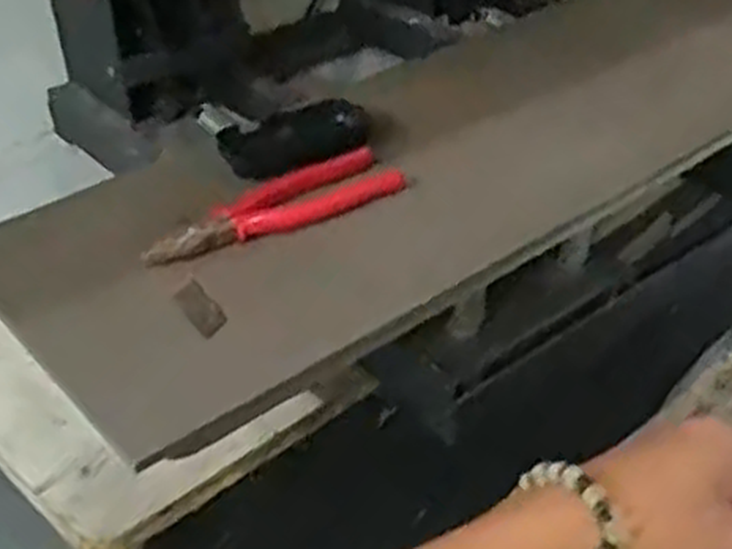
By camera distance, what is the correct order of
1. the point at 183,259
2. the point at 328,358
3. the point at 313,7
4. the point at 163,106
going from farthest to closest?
the point at 313,7 → the point at 163,106 → the point at 183,259 → the point at 328,358

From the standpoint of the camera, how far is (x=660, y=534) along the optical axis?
0.401 metres

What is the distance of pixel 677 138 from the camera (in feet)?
2.331

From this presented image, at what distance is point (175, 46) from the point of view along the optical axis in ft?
3.185

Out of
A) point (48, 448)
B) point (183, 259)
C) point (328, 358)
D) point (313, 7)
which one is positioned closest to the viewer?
point (328, 358)

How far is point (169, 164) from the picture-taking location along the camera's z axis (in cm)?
69.2

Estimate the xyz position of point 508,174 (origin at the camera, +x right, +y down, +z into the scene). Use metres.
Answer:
(0.098, -0.069, 0.669)

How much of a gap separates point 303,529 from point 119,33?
1.755 feet

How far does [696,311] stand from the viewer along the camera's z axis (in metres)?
0.855

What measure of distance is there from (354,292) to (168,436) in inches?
5.73

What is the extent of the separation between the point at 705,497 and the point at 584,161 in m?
0.313

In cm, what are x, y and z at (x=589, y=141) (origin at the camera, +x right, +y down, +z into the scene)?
(16.1, -9.6, 70.2)

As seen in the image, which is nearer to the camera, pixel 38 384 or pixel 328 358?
pixel 328 358

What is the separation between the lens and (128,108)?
0.983m

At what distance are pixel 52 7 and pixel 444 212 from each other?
52.2 cm

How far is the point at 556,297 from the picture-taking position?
0.687 metres

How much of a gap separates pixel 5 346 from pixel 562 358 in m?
0.430

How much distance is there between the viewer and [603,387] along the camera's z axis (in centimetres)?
81.7

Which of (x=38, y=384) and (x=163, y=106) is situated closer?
(x=38, y=384)

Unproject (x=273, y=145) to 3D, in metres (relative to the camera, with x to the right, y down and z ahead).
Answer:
(-0.067, -0.094, 0.709)

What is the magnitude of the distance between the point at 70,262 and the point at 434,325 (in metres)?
0.242

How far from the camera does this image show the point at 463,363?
0.667 m
